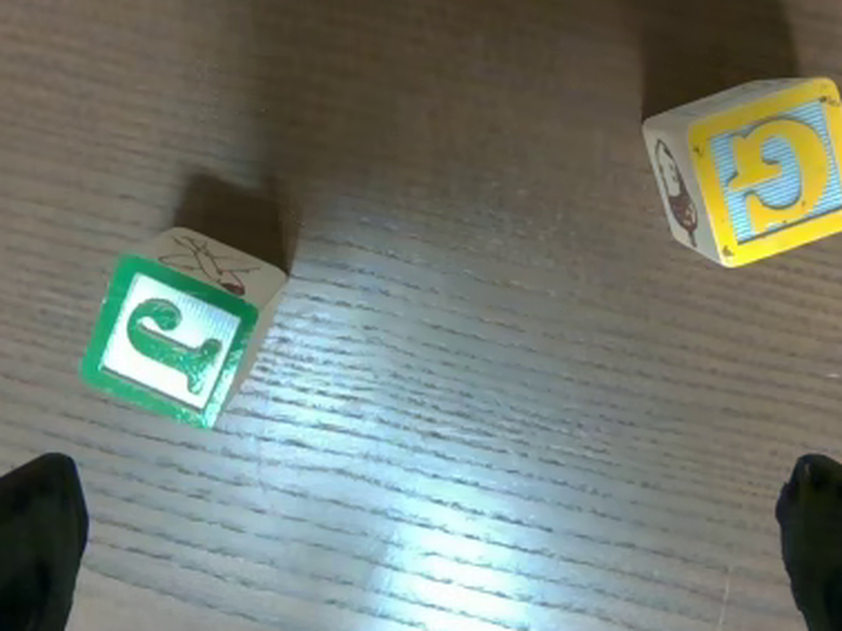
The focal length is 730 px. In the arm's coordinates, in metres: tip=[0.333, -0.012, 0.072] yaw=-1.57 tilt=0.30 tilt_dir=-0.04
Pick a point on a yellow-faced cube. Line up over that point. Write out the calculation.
Yellow-faced cube: at (749, 148)
Where the gripper would land: (418, 328)
Error right in the image ≈ 0.063 m
Error up in the image ≈ 0.045 m
Image right, in the arm's axes = (cos(yaw), sin(yaw)) = (cos(-1.57), sin(-1.57)) = (0.001, -1.000)
Image up, in the arm's axes = (-sin(yaw), cos(yaw)) = (1.000, 0.001)
Move = error right × image right + error up × image up = 0.063 × (0.001, -1.000) + 0.045 × (1.000, 0.001) = (0.045, -0.063) m
New position = tip + move = (0.333, -0.012) + (0.045, -0.063) = (0.378, -0.075) m
Length of the move = √(0.045² + (-0.063)²) = 0.077 m
Already lined up (within 0.02 m)? 0.077 ≥ 0.02, so no
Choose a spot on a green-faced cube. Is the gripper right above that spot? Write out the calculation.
Green-faced cube: at (190, 304)
Where the gripper would land: (418, 328)
Error right in the image ≈ -0.045 m
Error up in the image ≈ 0.014 m
Image right, in the arm's axes = (cos(yaw), sin(yaw)) = (cos(-1.57), sin(-1.57)) = (0.001, -1.000)
Image up, in the arm's axes = (-sin(yaw), cos(yaw)) = (1.000, 0.001)
Move = error right × image right + error up × image up = -0.045 × (0.001, -1.000) + 0.014 × (1.000, 0.001) = (0.014, 0.045) m
New position = tip + move = (0.333, -0.012) + (0.014, 0.045) = (0.347, 0.033) m
Length of the move = √(0.014² + 0.045²) = 0.047 m
Lined up (within 0.02 m)? 0.047 ≥ 0.02, so no
